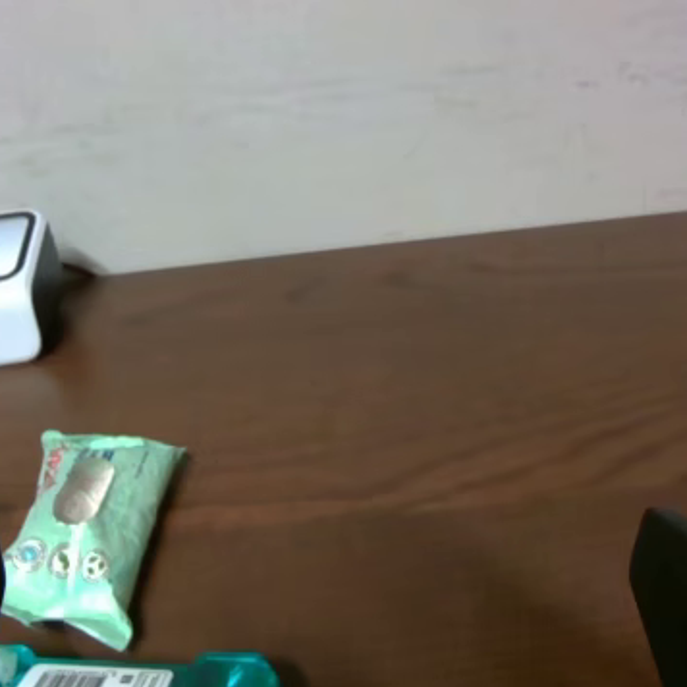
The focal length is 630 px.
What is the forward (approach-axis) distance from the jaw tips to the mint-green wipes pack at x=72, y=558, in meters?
0.139 meters
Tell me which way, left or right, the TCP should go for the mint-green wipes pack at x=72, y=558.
left
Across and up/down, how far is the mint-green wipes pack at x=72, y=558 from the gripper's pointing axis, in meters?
0.104 meters left, 0.130 meters down
